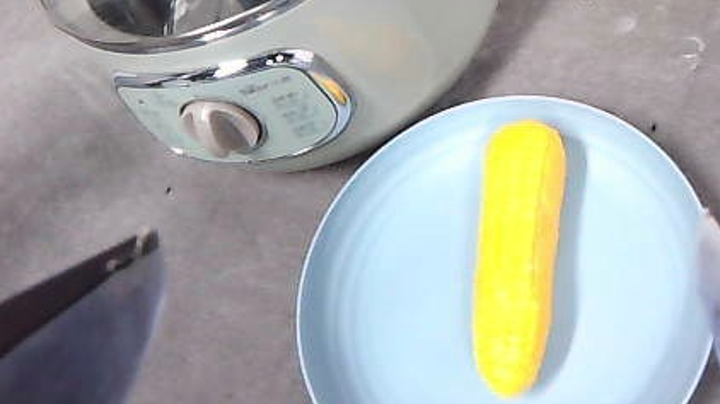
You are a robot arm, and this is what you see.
Are you pointing at the corn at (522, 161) closely enough that the miss is under 0.04 m?
=> Nope
find the forward offset of the light blue plate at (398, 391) from the fingertips along the gripper's axis
In metres, please.
=> About 0.171 m
Side of the light blue plate with respect to the end effector: left or right?
=> Left
Camera frame question: should the TCP go up or down to point at the light blue plate?
=> Down
How far ahead along the tool axis is the corn from the TCP (metres)?
=> About 0.218 m
